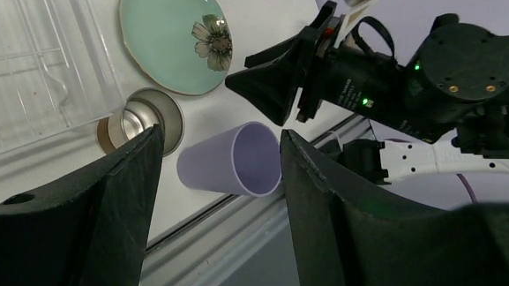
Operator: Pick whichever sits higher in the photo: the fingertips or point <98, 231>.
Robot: the fingertips
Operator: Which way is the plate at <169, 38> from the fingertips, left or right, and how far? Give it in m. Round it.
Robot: 0.09 left
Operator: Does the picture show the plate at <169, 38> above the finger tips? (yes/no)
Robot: yes
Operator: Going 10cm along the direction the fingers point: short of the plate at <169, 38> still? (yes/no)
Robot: yes
